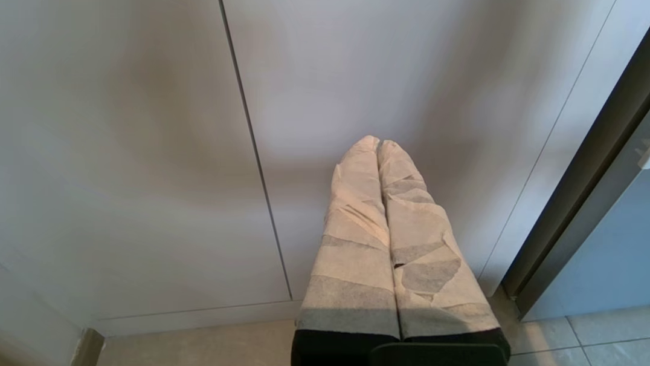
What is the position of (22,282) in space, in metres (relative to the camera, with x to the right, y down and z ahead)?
(-0.562, 0.185, 0.756)

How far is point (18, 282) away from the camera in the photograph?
75.0 cm

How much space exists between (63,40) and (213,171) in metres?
0.24

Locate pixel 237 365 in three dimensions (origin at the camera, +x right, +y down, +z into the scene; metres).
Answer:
(-0.218, 0.449, 0.991)

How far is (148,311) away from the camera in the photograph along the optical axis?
3.056 ft

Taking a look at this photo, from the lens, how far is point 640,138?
1.859 ft

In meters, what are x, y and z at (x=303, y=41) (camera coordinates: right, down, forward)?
(-0.026, -0.162, 0.450)

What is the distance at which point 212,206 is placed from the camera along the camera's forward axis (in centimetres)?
65.9

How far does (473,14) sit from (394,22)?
0.310 ft

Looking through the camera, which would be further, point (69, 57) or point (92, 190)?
point (92, 190)

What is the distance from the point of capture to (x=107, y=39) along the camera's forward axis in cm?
42.3

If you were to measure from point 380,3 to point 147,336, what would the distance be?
1006 mm

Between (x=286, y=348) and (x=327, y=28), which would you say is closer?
(x=327, y=28)

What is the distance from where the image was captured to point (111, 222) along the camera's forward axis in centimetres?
65.5

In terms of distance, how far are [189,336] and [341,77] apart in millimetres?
847

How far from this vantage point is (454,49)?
481 mm

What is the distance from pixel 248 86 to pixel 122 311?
0.68 m

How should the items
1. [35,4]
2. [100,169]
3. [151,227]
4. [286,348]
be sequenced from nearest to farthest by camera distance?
[35,4] < [100,169] < [151,227] < [286,348]

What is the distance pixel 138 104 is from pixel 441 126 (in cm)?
40.8

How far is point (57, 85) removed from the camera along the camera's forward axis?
1.502 ft

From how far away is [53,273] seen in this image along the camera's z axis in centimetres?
74.6

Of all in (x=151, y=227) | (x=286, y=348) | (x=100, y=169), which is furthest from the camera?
(x=286, y=348)

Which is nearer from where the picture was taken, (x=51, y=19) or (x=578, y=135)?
(x=51, y=19)
